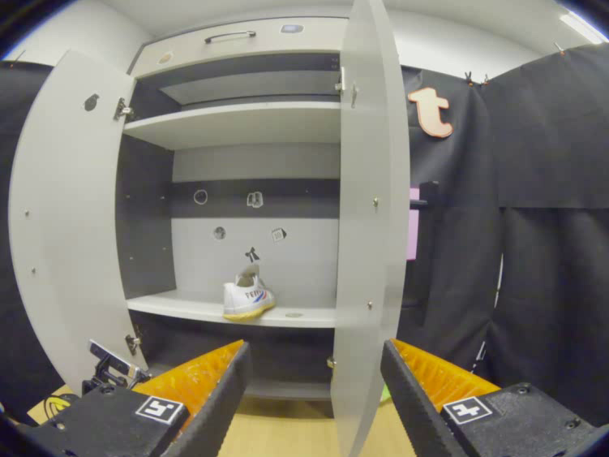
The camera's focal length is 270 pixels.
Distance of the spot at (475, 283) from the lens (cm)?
Around 94.5 cm
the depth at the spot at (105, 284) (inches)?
Around 16.0 in
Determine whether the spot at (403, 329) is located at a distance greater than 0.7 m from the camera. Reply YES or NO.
YES
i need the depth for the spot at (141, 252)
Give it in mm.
Around 570 mm
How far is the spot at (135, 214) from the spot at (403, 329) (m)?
Around 1.097 m
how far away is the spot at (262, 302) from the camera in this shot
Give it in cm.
Around 50.5 cm
